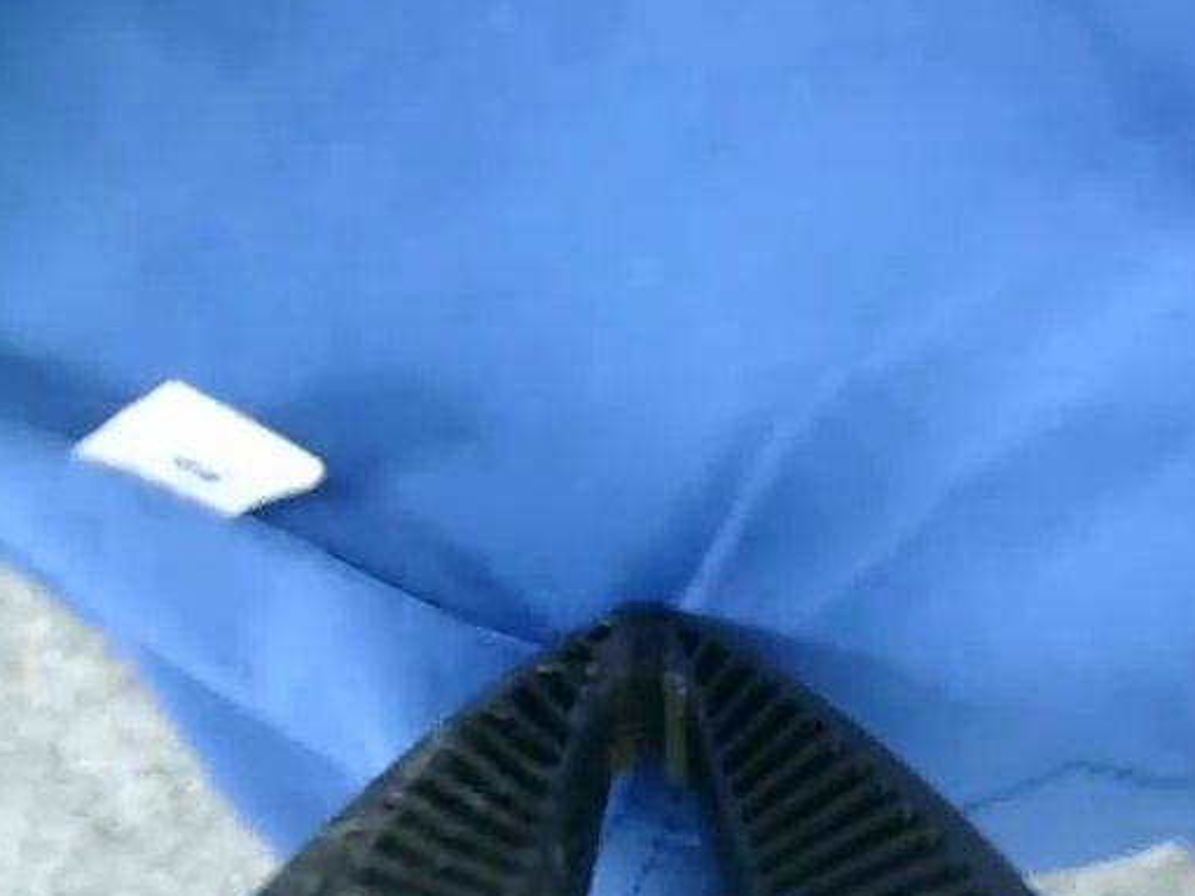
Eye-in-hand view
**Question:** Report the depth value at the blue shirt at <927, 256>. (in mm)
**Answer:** 116 mm

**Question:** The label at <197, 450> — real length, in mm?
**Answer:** 23 mm

